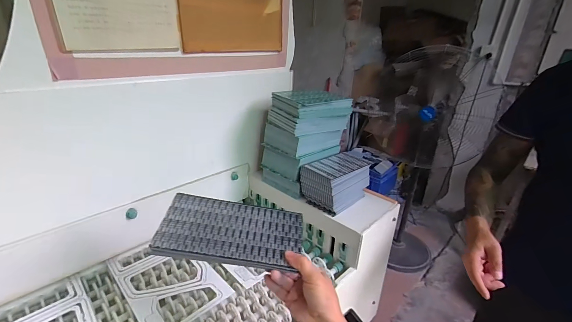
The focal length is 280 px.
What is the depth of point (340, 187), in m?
0.706
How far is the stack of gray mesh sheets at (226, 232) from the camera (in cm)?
44.9
